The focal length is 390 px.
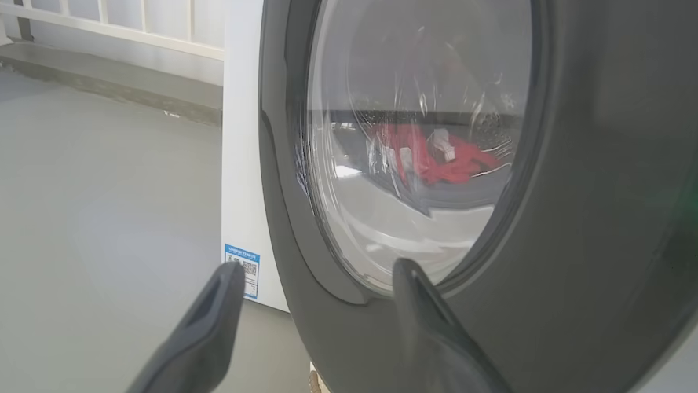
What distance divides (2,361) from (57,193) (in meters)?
0.527

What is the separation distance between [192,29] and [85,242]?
961mm

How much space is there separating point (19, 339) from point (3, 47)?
1.601 m

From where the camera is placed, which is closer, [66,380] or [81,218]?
[66,380]

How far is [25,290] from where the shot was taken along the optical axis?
2.135 feet

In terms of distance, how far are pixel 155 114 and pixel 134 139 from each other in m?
0.261

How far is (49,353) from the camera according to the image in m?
0.555

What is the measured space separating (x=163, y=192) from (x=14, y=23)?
126.4cm

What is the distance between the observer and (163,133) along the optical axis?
1340 millimetres

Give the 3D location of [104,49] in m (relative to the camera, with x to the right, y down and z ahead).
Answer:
(-1.013, -0.615, 1.562)

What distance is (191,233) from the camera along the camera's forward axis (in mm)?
889

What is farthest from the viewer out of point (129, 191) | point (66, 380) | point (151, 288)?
point (129, 191)

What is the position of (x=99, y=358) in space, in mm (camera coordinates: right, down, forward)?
(-408, 264, 567)

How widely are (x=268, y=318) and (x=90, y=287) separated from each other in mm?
355

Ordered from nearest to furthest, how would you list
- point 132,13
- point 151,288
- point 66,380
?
point 66,380, point 151,288, point 132,13

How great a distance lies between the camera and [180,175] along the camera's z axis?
1120 mm

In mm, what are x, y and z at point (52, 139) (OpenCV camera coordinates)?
(-959, -189, 1177)

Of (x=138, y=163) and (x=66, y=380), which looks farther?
(x=138, y=163)

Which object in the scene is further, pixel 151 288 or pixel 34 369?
pixel 151 288

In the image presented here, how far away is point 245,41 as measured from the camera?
493 mm

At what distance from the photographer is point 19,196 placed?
2.911ft

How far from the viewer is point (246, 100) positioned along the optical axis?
20.69 inches

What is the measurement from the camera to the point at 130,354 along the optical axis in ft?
1.915
